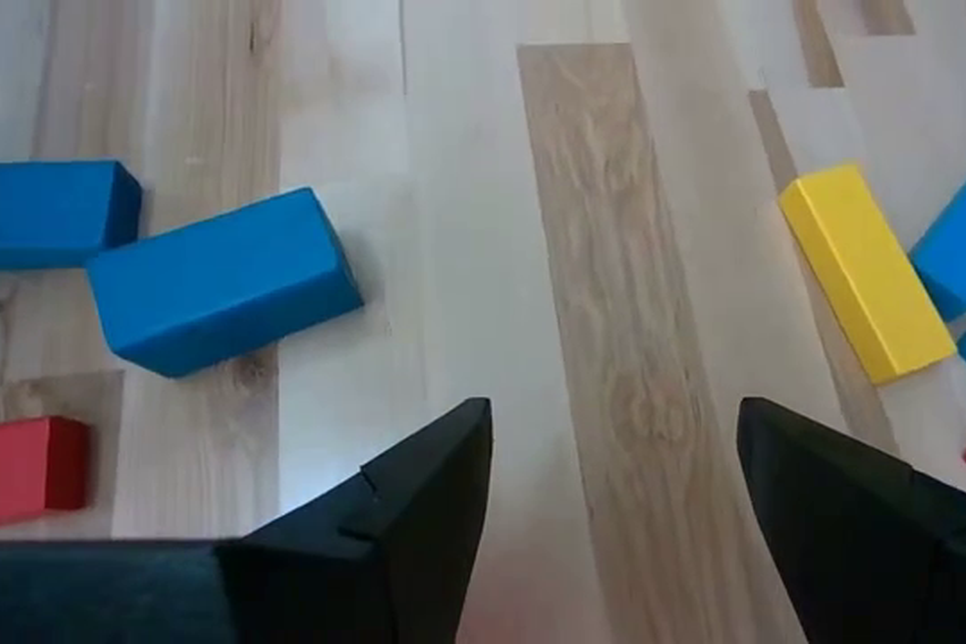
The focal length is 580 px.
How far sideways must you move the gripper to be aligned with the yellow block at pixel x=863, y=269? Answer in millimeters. Roughly 90 mm right.
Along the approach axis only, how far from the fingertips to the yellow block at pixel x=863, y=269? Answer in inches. Approximately 3.6 in.
